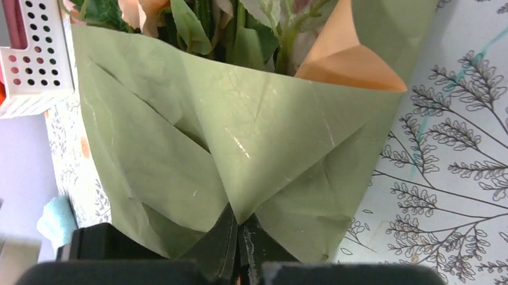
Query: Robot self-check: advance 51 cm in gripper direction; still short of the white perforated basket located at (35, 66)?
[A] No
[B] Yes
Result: A
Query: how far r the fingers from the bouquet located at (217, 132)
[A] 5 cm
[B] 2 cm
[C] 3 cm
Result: A
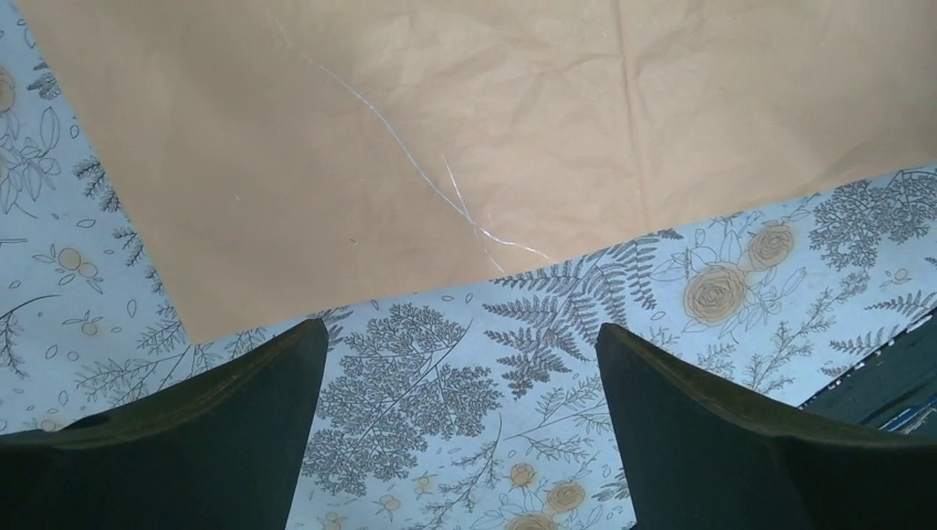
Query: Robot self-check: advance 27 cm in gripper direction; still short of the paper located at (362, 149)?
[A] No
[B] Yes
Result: A
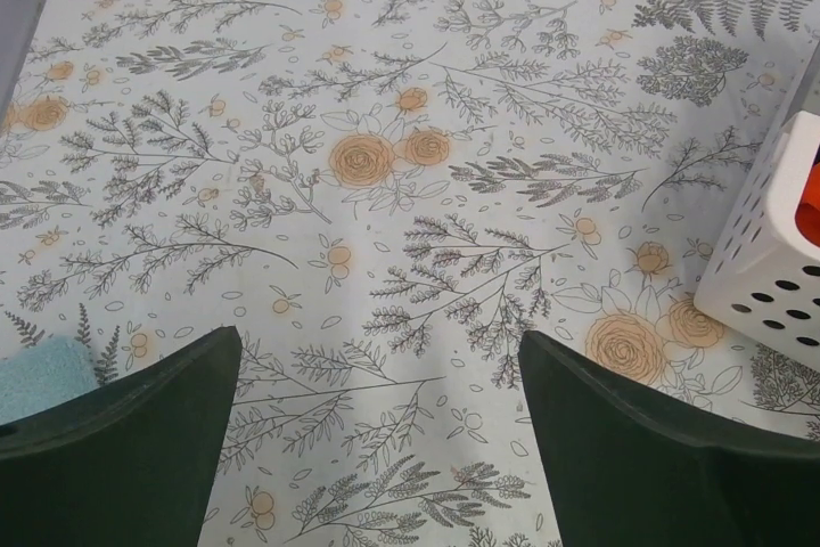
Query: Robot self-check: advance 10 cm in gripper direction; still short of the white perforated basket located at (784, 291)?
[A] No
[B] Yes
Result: A
